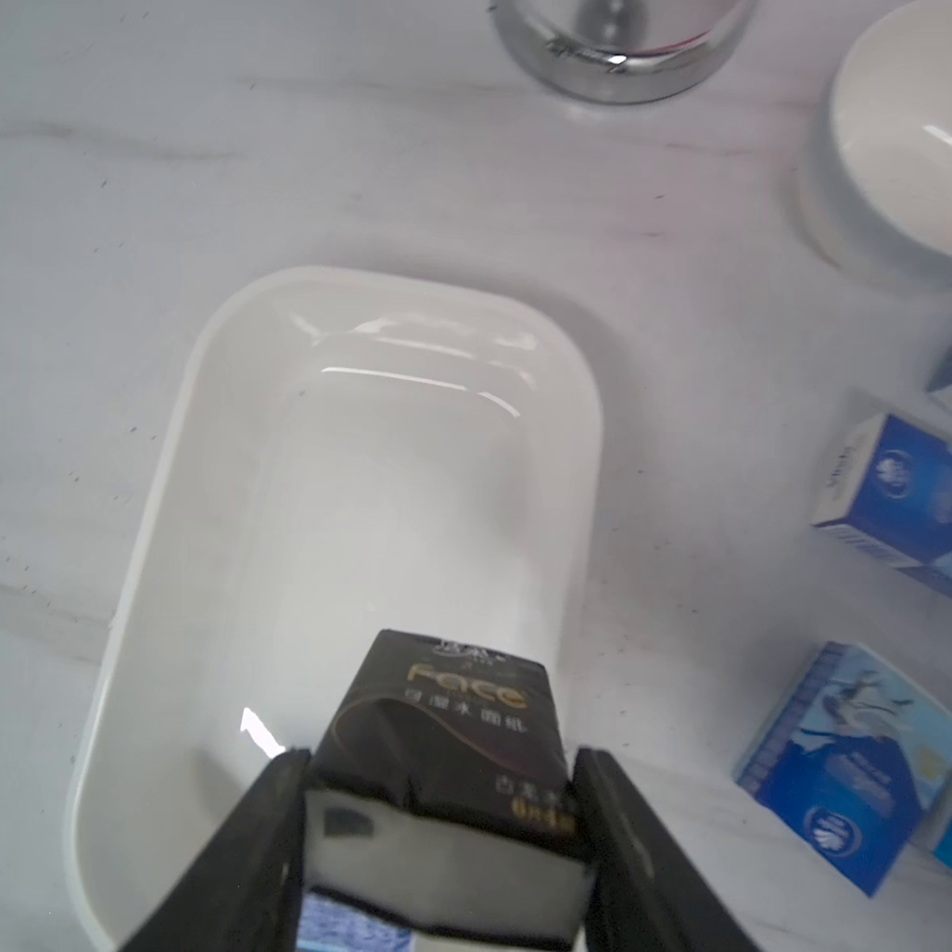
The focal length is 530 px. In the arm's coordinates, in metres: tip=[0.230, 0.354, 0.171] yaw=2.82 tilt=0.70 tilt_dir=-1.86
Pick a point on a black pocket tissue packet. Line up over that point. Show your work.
Black pocket tissue packet: pixel (443, 716)
Where the gripper would land: (447, 780)
Offset right in the image ~ 0.000 m
Offset up in the image ~ 0.009 m
Image right, in the arm's axes = (cos(yaw), sin(yaw)) = (cos(2.82), sin(2.82)) = (-0.949, 0.316)
Image up, in the arm's axes = (-sin(yaw), cos(yaw)) = (-0.316, -0.949)
Move = offset right * image right + offset up * image up = 0.000 * (-0.949, 0.316) + 0.009 * (-0.316, -0.949) = (-0.003, -0.009) m
Goal = tip + move = (0.230, 0.354) + (-0.003, -0.009) = (0.227, 0.345) m
Distance to move = sqrt((-0.003)**2 + (-0.009)**2) = 0.009 m
Lined up to begin with (within 0.02 m)? 0.009 < 0.02, so yes
